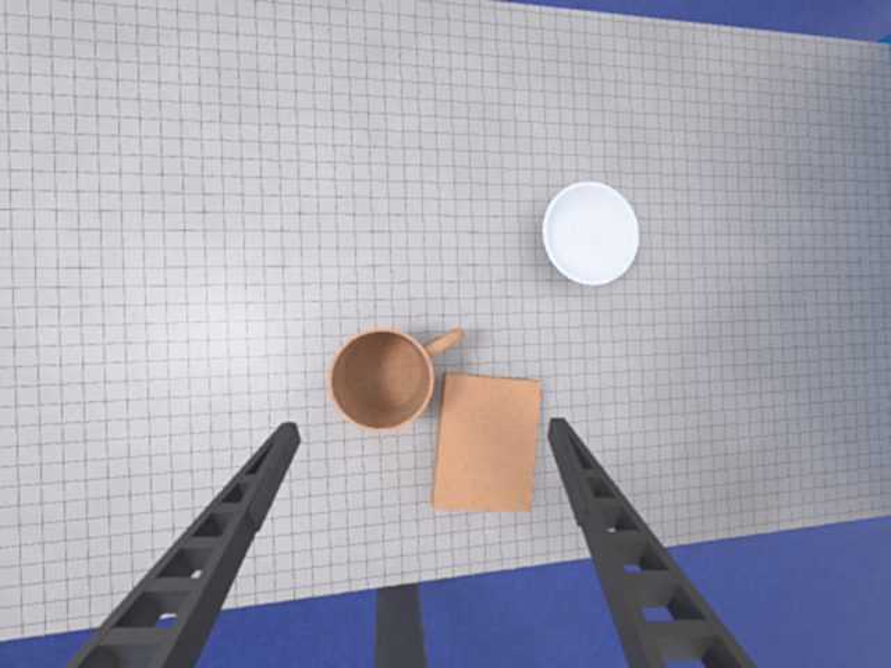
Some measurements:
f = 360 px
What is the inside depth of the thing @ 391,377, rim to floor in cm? 6.7
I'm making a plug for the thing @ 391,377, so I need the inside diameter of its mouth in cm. 7.2
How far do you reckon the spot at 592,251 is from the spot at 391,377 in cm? 23.5
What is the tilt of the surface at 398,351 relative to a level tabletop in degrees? 0
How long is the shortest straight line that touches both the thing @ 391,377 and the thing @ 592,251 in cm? 11.0
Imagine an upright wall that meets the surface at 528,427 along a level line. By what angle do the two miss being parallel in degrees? 90
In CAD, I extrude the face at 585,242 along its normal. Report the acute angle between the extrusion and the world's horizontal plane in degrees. 90
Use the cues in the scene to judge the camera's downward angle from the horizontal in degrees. 81
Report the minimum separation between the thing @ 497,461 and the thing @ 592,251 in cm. 9.9
